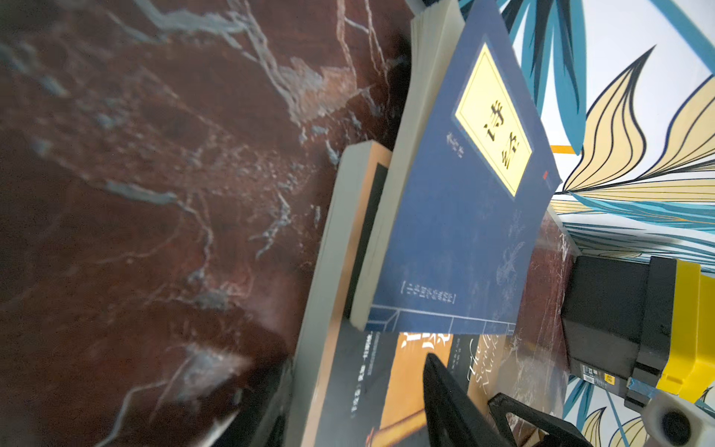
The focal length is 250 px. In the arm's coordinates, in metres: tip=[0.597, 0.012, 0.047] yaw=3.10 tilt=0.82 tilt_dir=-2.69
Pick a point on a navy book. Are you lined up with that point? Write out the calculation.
Navy book: pixel (482, 182)
Spot straight below the gripper: (353, 361)
Error right in the image: about 0.077 m
Error up in the image: about 0.065 m
Image right, in the arm's axes = (cos(yaw), sin(yaw)) = (cos(3.10), sin(3.10)) = (-0.999, 0.042)
Image up, in the arm's axes = (-sin(yaw), cos(yaw)) = (-0.042, -0.999)
Move = error right * image right + error up * image up = 0.077 * (-0.999, 0.042) + 0.065 * (-0.042, -0.999) = (-0.080, -0.062) m
Goal = tip + move = (0.597, 0.012) + (-0.080, -0.062) = (0.517, -0.050) m
Length of the move = sqrt((-0.080)^2 + (-0.062)^2) = 0.101 m
Lined up (within 0.02 m)? 0.101 >= 0.02, so no
